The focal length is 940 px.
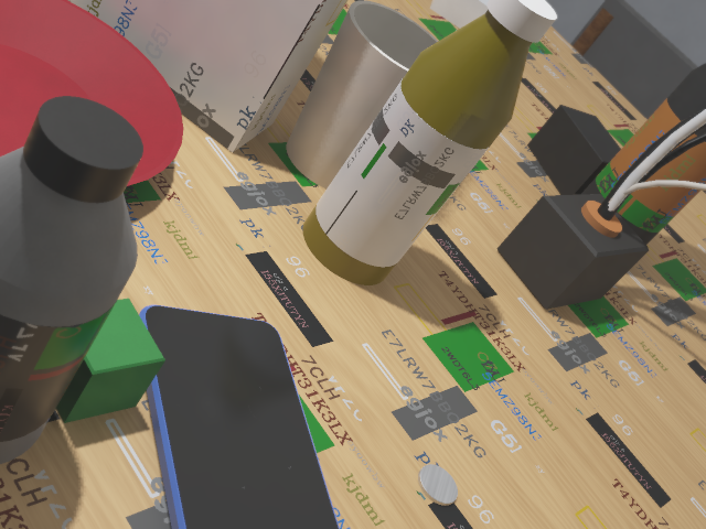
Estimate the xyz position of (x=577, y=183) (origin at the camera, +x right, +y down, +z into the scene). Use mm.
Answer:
(172, -62, 717)

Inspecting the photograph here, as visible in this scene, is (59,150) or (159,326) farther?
(159,326)

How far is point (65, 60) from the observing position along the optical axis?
491 millimetres

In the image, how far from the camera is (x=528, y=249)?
0.592 meters

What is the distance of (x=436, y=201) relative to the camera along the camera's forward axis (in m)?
0.472

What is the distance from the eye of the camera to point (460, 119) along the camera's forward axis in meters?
0.437

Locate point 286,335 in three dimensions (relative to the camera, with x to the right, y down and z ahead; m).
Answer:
(-0.031, 0.034, 0.442)

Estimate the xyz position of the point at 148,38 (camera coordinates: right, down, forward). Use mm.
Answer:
(-112, -124, 513)

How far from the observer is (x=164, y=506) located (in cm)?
34.1

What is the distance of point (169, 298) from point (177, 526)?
0.118m

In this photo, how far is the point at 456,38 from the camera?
43.9 centimetres

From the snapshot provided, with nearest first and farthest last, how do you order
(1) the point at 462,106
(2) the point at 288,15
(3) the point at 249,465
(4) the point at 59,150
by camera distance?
(4) the point at 59,150 → (3) the point at 249,465 → (1) the point at 462,106 → (2) the point at 288,15

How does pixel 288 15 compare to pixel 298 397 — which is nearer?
pixel 298 397

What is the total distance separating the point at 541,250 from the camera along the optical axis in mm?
586

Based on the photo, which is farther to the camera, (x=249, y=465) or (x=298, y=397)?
(x=298, y=397)

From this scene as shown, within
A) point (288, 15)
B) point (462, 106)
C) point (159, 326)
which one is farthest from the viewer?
point (288, 15)

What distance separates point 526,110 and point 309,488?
52.9cm

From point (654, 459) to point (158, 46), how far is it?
1.190 ft

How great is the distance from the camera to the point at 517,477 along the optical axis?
45.9 cm

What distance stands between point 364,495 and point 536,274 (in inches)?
9.47

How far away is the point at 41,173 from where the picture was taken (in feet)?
0.833

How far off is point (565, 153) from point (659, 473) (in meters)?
0.287

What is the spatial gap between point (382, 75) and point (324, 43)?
8.33 inches
